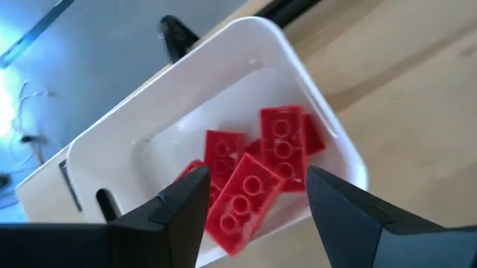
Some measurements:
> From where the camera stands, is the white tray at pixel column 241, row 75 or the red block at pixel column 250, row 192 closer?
The red block, by the look of it.
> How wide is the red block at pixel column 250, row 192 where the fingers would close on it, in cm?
My estimate is 3.3 centimeters.
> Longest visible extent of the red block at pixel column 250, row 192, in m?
Around 0.060 meters long.
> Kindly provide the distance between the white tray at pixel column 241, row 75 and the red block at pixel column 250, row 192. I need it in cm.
About 11.6 centimeters apart.
